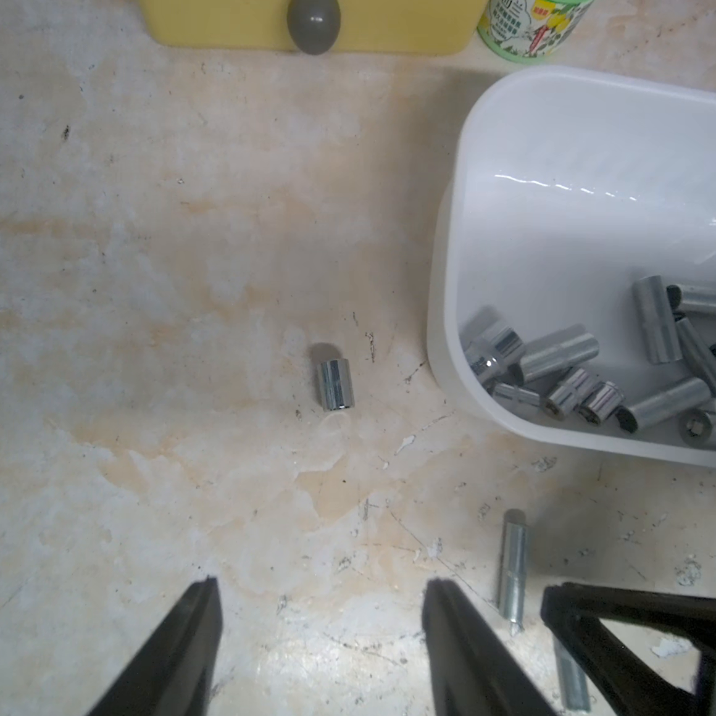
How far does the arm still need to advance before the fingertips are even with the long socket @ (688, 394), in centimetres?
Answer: 13.9 centimetres more.
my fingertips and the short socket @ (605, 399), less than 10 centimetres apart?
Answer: no
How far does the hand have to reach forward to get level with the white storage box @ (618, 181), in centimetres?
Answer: Estimated 20.8 centimetres.
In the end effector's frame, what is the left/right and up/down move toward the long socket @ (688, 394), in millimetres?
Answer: To center the long socket @ (688, 394) on the tool axis, the gripper moves 201 millimetres to the right and 31 millimetres down.
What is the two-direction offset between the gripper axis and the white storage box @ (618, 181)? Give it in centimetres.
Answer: Move the gripper 17.3 centimetres to the right and 6.9 centimetres up.
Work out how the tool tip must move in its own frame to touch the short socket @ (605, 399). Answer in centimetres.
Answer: Using the gripper's own axes, the move from the fingertips to the short socket @ (605, 399) is 15.2 centimetres to the right, 3.2 centimetres down and 13.5 centimetres forward.
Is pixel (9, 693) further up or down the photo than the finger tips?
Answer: Pixel (9, 693) is further down in the photo.
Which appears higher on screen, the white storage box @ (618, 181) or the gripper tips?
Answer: In the photo, the white storage box @ (618, 181) appears higher than the gripper tips.
